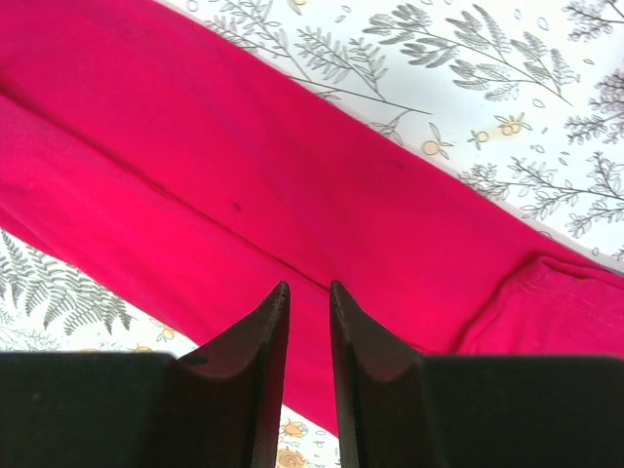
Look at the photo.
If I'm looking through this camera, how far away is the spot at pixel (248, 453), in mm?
69 millimeters.
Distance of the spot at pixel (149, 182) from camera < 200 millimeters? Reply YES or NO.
NO.
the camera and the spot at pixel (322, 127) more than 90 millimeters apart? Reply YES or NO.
YES.
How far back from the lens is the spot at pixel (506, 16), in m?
0.186 meters.
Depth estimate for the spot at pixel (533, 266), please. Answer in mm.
220 millimeters.
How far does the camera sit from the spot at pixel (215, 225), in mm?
254 millimeters.
